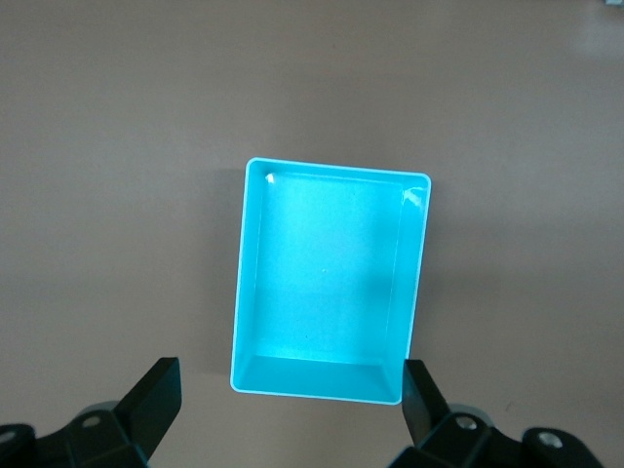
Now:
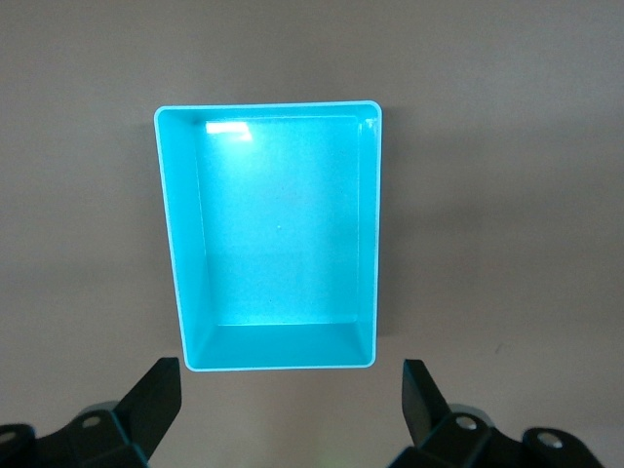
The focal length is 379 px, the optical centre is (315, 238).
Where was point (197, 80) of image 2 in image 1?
[274, 140]
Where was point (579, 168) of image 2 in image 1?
[585, 249]
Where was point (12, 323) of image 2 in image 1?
[65, 330]
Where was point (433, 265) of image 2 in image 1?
[455, 320]
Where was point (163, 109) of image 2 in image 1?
[255, 160]
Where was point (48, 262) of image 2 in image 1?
[112, 278]
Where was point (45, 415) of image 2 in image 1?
hidden
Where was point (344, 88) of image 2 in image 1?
[394, 161]
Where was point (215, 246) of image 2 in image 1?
[265, 281]
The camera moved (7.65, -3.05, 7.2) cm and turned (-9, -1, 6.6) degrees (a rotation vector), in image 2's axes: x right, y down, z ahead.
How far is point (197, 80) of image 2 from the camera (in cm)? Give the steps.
Match in image 1: (274, 140)
Lens distortion: small
With the camera's turn undone = (274, 140) rotated by (9, 1, -6.6) degrees = (264, 79)
Parallax in x = 264 - 197 = 67 px
Pixels from centre = 264 - 315 = -51 px
Depth = (focal length × move right - pixels from centre × move ahead) / parallax = (379 × 7.65 - (-51) × 7.2) / 67 = (2899.35 - (-367.2)) / 67 = 3266.55 / 67 = 48.8 cm
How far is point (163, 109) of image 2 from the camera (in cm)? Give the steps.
Match in image 1: (255, 160)
Lens distortion: small
With the camera's turn undone = (255, 160) rotated by (9, 1, -6.6) degrees = (247, 103)
Parallax in x = 247 - 163 = 84 px
Pixels from centre = 247 - 315 = -68 px
Depth = (focal length × move right - pixels from centre × move ahead) / parallax = (379 × 7.65 - (-68) × 7.2) / 84 = (2899.35 - (-489.6)) / 84 = 3388.95 / 84 = 40.3 cm
